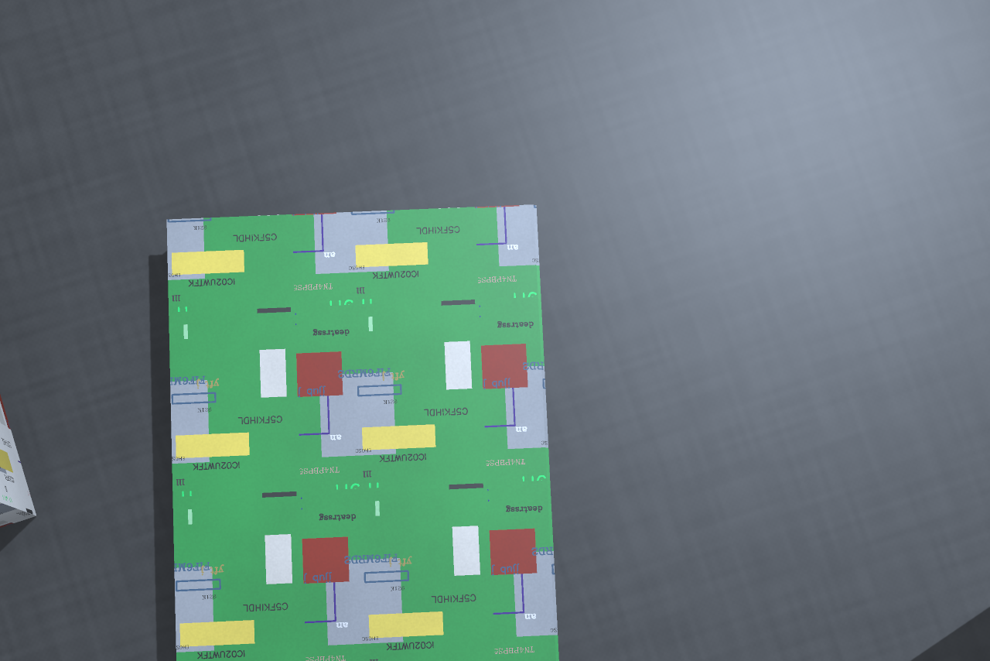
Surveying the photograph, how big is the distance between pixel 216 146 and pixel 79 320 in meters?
0.074

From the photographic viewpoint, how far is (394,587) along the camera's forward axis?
0.673 metres

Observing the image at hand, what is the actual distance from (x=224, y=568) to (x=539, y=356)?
0.395 feet

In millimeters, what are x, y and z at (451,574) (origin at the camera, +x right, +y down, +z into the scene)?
(-14, 77, 674)

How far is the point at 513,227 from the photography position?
0.692 meters

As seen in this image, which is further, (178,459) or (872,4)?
(872,4)

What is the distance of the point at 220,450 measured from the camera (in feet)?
2.227

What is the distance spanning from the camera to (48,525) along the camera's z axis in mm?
697

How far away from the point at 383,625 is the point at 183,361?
106 mm

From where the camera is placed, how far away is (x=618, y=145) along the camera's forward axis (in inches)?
28.36

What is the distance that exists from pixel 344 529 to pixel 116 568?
79mm

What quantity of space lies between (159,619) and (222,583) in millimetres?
34

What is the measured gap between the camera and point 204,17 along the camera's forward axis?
0.725 m

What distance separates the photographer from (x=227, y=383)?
68.2cm

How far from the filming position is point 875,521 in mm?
702

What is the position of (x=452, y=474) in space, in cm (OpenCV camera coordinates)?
(-1.4, 4.6, 67.9)

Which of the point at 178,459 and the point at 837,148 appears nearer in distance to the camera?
the point at 178,459

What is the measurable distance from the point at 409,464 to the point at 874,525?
15.5 cm

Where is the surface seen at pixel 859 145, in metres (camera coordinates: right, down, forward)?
(0.123, -0.062, 0.722)

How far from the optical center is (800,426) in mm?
706
